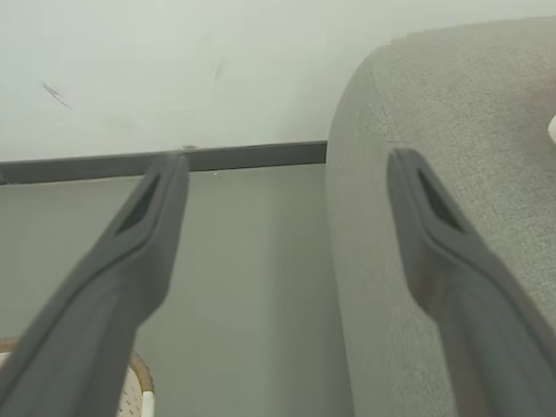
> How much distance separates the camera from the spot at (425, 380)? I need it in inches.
10.5 inches
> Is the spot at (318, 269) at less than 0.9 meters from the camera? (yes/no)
yes
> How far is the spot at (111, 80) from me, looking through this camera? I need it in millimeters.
749 millimeters
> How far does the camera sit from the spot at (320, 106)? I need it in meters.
0.791 meters
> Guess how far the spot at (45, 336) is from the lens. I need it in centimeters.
6.9 centimeters
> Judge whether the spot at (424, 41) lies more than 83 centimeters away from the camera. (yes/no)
no
